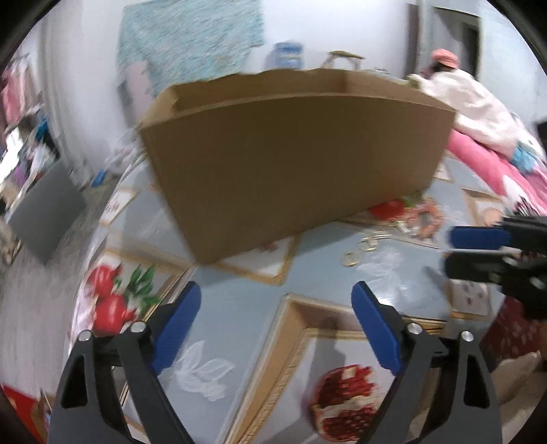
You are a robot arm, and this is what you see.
Camera distance of point (298, 161)? In inches, please. Answer in JSON.
Answer:
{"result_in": 4.8}
Looking at this photo, what's the depth of point (192, 370)? In inches, please. Answer in JSON.
Answer:
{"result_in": 4.0}
Of point (406, 232) and point (248, 288), which one is farther from the camera? Answer in JSON.
Answer:
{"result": "point (406, 232)"}
Give me the depth of point (423, 261). In inches, please. Answer in JSON.
Answer:
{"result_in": 5.7}
Which of point (365, 379) and point (213, 248) is the camera farther from? Answer in JSON.
Answer:
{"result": "point (213, 248)"}
